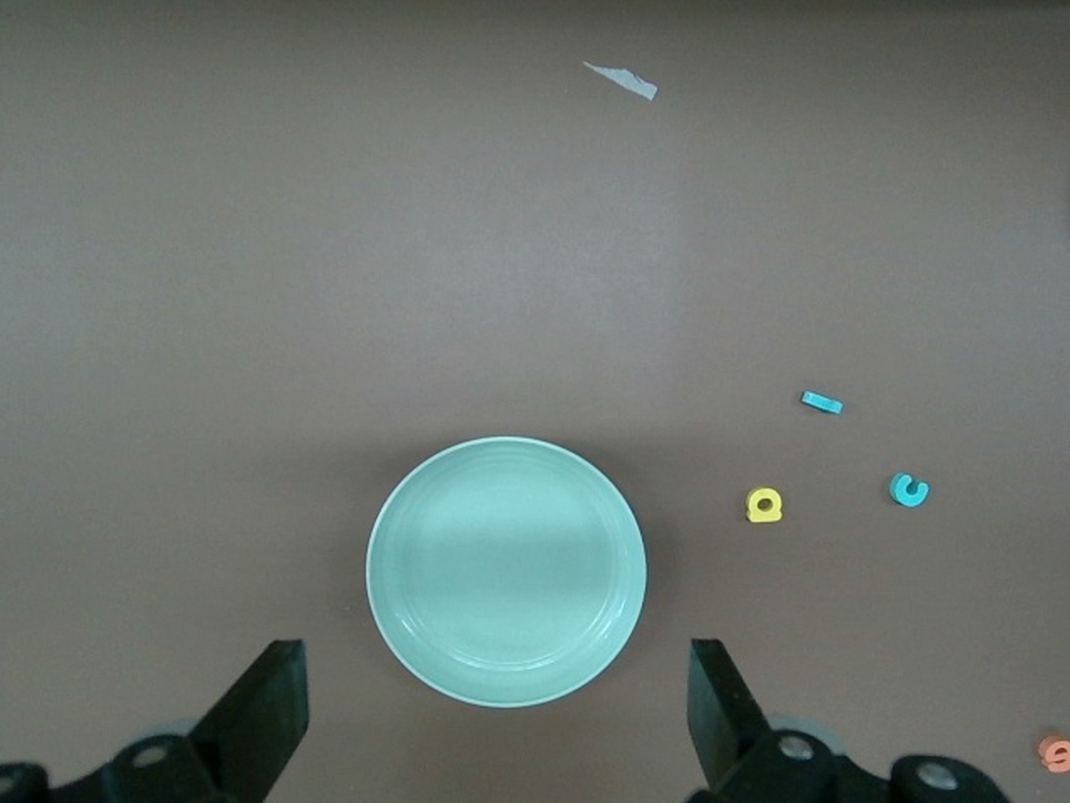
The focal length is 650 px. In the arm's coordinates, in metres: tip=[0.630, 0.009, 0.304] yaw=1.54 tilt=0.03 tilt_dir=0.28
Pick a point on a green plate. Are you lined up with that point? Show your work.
Green plate: at (507, 561)
Spot straight below the gripper: (521, 448)
Offset right in the image ≈ -0.012 m
Offset up in the image ≈ -0.086 m
Image right, in the arm's axes = (cos(yaw), sin(yaw)) = (cos(1.54), sin(1.54)) = (0.031, 1.000)
Image up, in the arm's axes = (-sin(yaw), cos(yaw)) = (-1.000, 0.031)
Move = offset right · image right + offset up · image up = -0.012 · (0.031, 1.000) + (-0.086) · (-1.000, 0.031) = (0.086, -0.015) m
New position = tip + move = (0.630, 0.009) + (0.086, -0.015) = (0.716, -0.006) m
Distance to move = √(0.086² + (-0.015)²) = 0.087 m
Lined up (within 0.02 m)? 0.087 ≥ 0.02, so no
